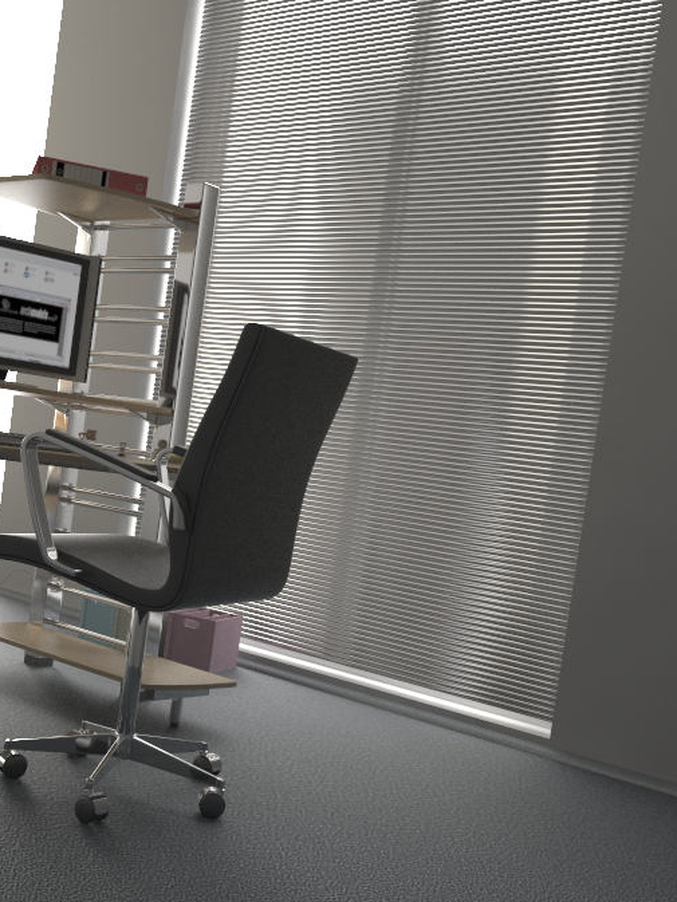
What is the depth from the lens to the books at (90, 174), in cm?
353.4
